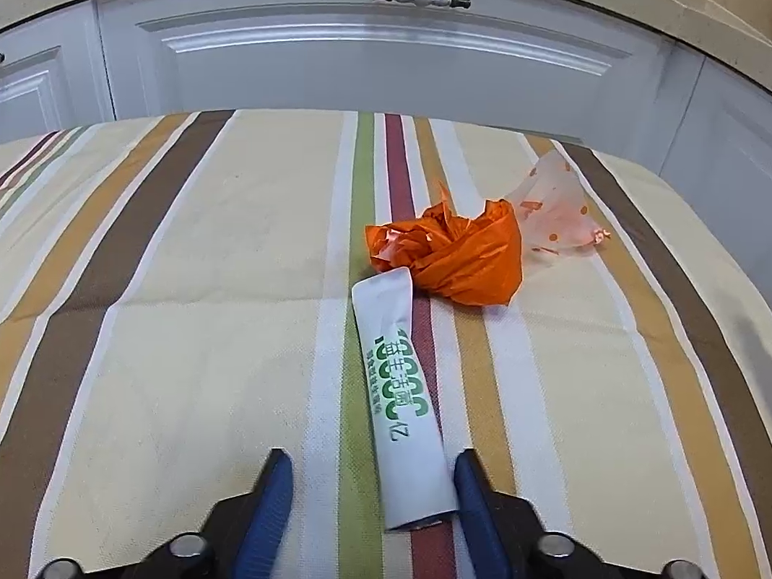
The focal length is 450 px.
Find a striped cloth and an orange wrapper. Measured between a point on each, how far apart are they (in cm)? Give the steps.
Striped cloth: at (74, 343), depth ≈ 14.7 cm
Orange wrapper: at (467, 261), depth ≈ 15.4 cm
Offset in the image plane ≈ 15.4 cm
Depth offset = 15.4 - 14.7 = 0.7 cm
Total distance = √(offset in the image plane² + depth offset²) = √(15.4² + 0.7²) = 15.4 cm
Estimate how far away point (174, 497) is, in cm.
11.6
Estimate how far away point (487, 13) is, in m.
0.422
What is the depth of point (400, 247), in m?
0.160
